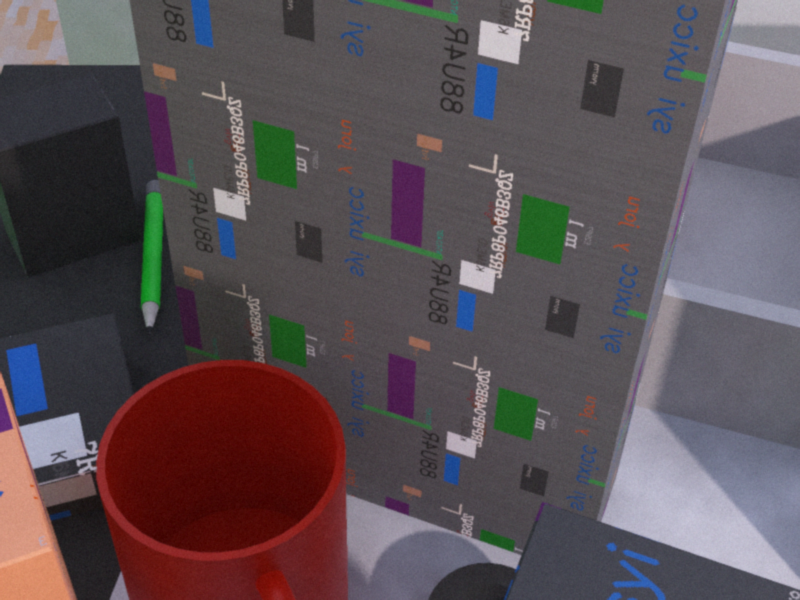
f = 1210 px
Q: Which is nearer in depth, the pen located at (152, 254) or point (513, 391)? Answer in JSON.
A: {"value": "point (513, 391)"}
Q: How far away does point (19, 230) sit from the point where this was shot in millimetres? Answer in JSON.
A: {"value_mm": 593}
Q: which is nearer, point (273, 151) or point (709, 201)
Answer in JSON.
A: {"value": "point (273, 151)"}
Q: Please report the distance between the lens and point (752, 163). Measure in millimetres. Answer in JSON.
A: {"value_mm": 681}
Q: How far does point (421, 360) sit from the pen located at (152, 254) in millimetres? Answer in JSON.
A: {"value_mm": 223}
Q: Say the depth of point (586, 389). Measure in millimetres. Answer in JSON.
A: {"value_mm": 421}
